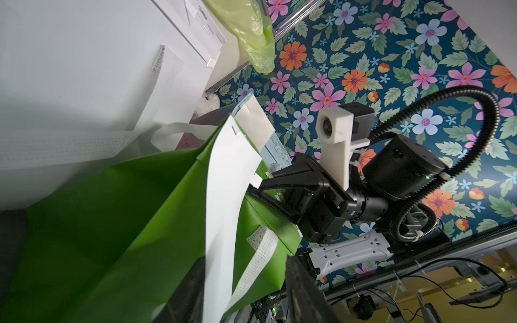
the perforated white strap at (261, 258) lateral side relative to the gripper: Right
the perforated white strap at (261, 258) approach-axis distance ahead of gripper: 7.3 centimetres
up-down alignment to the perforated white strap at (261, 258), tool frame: Down by 9.3 centimetres
